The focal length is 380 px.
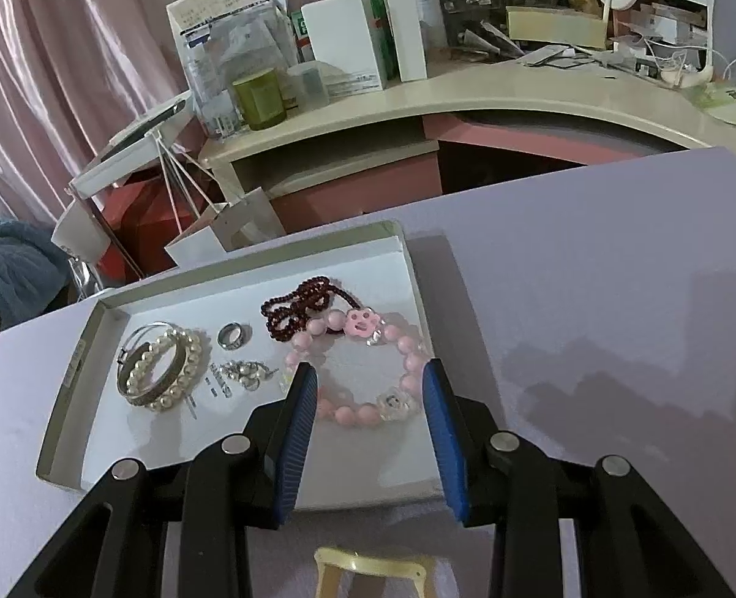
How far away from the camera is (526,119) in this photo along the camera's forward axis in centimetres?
51.5

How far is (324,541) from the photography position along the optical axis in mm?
160

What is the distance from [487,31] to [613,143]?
1.257 feet

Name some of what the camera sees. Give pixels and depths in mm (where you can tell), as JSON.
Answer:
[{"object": "dark red bead string", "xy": [297, 304]}, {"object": "ring", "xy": [234, 336]}, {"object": "cluttered curved desk", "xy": [493, 87], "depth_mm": 518}, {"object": "lilac table", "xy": [616, 277], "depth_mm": 217}, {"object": "shallow white box lid", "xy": [65, 399], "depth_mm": 235}, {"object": "pearl bracelet", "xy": [165, 369]}]

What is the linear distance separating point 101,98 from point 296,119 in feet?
2.090

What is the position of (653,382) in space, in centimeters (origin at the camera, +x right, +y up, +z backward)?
(16.0, -4.9, -16.5)

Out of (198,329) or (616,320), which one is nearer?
(616,320)

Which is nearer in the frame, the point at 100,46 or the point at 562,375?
the point at 562,375

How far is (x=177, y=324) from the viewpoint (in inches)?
11.40

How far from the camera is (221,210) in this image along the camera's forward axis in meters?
0.606

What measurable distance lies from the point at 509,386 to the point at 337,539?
12.0 centimetres

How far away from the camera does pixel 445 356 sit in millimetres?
216

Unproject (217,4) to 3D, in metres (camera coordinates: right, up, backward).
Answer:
(-0.295, 0.562, -0.521)

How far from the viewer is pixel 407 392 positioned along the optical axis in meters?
0.198

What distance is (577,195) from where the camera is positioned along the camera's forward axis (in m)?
0.279

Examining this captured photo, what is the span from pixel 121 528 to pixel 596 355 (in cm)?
22.5

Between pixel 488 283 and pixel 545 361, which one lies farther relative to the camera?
pixel 488 283

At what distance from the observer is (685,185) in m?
0.254
